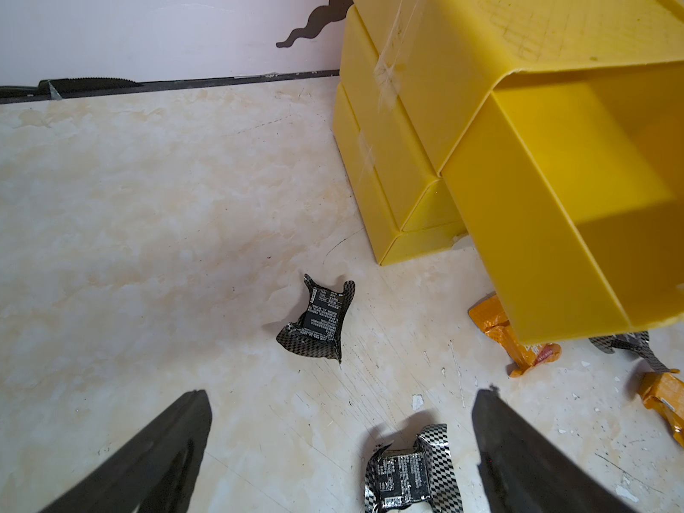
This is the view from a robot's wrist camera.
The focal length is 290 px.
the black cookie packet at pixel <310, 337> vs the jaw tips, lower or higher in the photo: Higher.
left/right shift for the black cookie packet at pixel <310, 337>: 2.3 centimetres to the left.
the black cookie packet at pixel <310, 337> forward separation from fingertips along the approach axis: 14.1 centimetres.
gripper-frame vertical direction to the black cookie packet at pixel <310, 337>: Down.
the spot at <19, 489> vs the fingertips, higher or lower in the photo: Lower.
